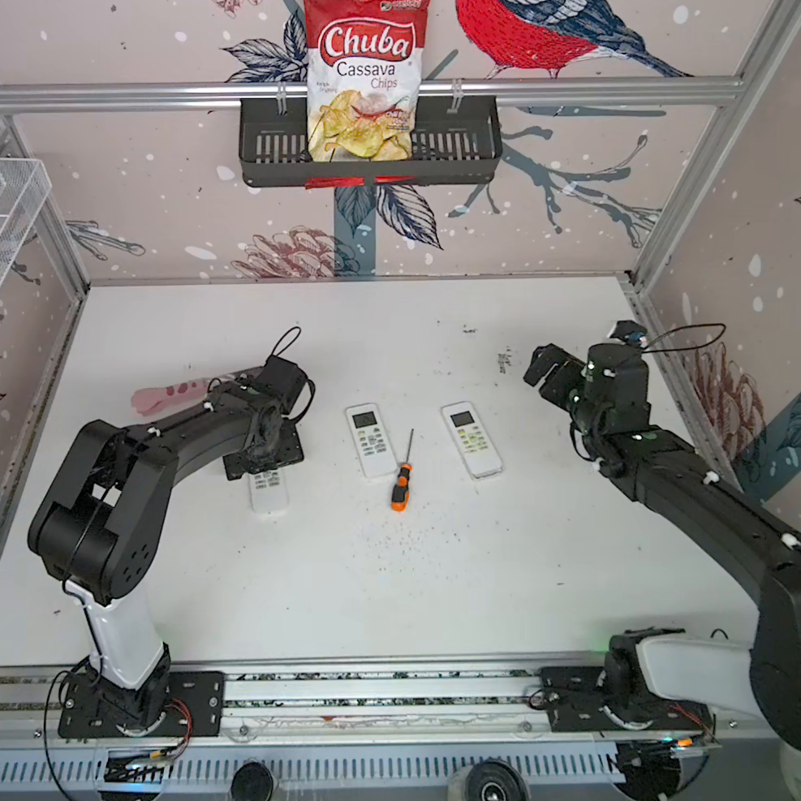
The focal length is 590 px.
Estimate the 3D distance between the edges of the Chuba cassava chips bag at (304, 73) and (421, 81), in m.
0.173
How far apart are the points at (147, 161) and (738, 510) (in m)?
1.000
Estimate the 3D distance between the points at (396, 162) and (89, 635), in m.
0.725
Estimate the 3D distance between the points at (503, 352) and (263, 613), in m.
0.618
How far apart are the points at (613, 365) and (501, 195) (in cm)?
56.7
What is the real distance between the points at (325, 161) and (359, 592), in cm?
63.3
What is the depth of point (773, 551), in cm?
46.8
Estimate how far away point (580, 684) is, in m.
0.752
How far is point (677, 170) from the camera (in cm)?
107.7
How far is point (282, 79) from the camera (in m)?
0.966
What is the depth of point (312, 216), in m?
1.167
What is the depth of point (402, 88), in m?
0.875
